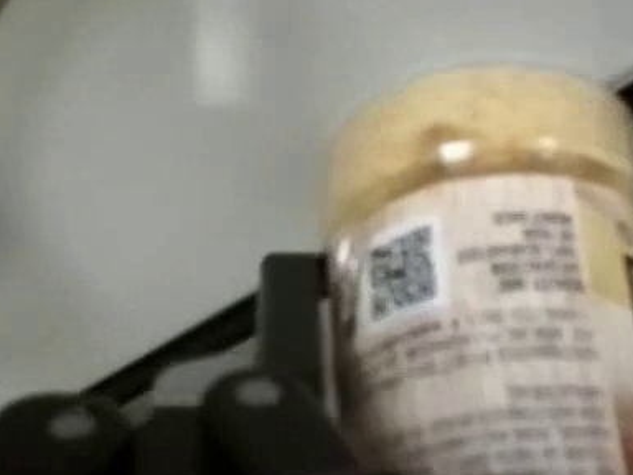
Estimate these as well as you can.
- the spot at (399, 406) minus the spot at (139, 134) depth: -3.3 centimeters
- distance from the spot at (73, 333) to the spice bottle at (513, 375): 11.2 centimeters
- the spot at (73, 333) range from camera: 22.5 centimeters
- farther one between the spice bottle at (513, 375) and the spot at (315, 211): the spot at (315, 211)
